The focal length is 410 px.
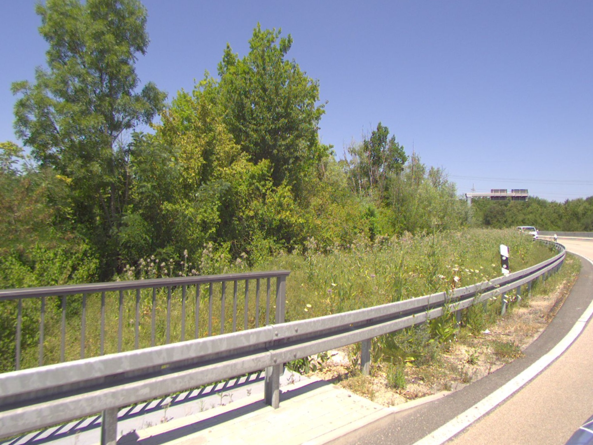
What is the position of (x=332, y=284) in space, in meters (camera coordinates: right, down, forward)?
(0.69, 1.17, 8.07)

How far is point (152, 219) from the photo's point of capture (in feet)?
37.6

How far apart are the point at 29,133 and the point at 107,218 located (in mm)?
2813

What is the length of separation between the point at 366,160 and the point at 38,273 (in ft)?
150

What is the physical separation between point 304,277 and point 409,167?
44.2 meters

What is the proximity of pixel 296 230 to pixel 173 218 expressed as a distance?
5.41 metres

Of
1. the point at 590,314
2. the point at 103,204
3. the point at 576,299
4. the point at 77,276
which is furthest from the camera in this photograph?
the point at 103,204

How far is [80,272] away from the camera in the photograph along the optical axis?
9342 mm

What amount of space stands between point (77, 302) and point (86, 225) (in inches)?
155

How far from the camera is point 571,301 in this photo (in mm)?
9790

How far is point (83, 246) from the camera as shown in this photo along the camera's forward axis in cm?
996

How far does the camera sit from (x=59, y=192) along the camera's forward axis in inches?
498

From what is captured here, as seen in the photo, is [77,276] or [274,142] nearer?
[77,276]

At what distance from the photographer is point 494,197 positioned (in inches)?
3097

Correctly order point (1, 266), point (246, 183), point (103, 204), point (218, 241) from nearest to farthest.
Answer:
point (1, 266) → point (103, 204) → point (218, 241) → point (246, 183)

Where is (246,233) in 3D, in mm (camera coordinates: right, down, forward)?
(-2058, 438, 16634)

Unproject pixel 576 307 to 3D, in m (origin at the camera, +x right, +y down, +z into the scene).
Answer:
(5.82, 1.72, 8.99)

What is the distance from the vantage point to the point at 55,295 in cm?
829

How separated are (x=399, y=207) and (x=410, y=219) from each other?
5.23 feet

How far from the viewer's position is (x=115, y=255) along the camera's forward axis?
10.7 metres

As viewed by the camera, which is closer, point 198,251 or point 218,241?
point 198,251

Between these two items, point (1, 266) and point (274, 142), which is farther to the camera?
point (274, 142)

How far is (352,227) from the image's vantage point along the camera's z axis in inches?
813
